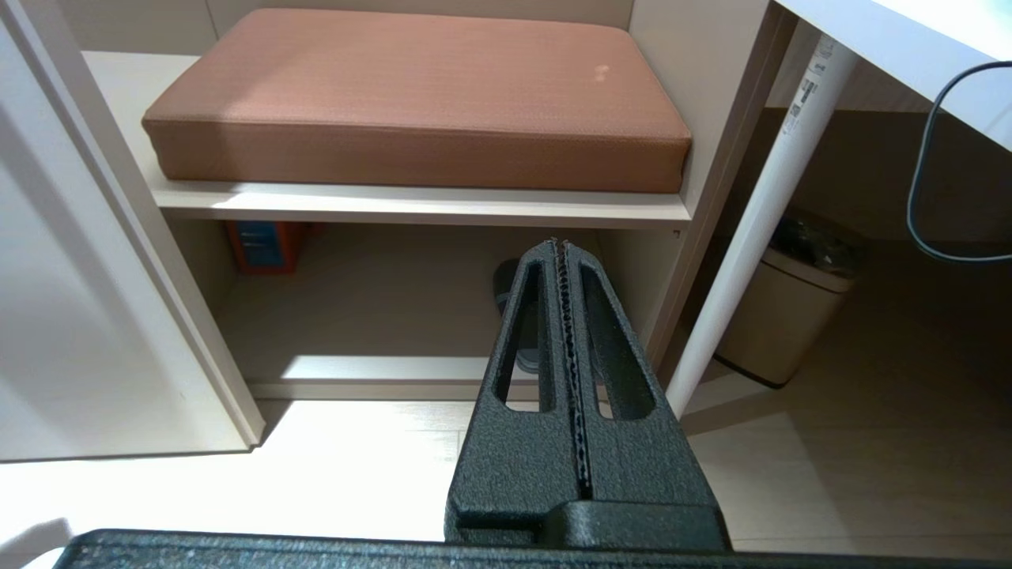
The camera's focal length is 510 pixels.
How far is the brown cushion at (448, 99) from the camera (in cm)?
66.4
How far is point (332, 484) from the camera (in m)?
0.813
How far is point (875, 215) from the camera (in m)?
1.321
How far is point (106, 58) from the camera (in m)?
0.907
